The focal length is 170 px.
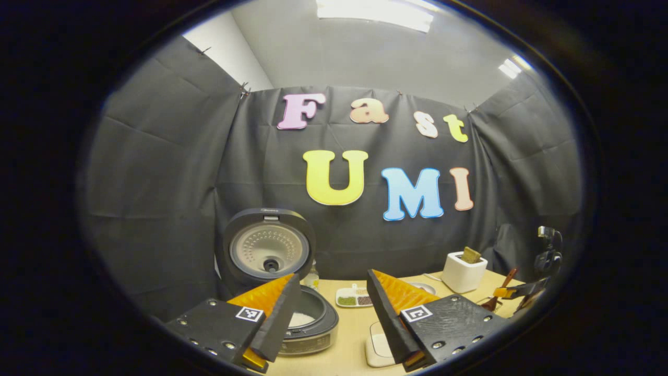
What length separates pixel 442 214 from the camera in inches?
34.28

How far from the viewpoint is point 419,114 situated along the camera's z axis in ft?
3.357

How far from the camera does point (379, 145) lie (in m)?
0.964

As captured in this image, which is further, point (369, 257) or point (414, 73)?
point (414, 73)

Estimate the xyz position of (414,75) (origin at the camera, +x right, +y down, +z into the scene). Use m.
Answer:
(1.230, -2.011, 1.765)

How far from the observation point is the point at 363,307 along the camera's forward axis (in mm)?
490

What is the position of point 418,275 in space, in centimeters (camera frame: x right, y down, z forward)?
(48.8, 56.3, 76.4)

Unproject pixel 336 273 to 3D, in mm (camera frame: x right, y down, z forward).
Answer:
(14, 536, 835)

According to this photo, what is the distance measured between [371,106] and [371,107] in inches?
0.49

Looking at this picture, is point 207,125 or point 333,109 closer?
point 207,125

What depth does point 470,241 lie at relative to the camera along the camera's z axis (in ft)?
2.615

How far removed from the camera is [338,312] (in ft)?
1.505

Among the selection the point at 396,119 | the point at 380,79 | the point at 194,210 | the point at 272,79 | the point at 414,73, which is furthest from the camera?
the point at 272,79

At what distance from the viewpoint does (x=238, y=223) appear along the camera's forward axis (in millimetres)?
348

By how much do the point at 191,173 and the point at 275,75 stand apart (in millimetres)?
2921

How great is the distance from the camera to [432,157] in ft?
3.060

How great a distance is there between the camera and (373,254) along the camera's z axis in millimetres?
848

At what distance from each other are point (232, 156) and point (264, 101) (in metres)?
0.578

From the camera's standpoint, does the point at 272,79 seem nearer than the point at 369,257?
No

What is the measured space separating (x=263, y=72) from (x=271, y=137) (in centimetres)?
256.7

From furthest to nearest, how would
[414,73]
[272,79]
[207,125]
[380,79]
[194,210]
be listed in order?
1. [272,79]
2. [380,79]
3. [414,73]
4. [207,125]
5. [194,210]

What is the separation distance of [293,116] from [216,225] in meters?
0.948

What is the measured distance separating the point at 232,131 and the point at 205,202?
0.602 metres
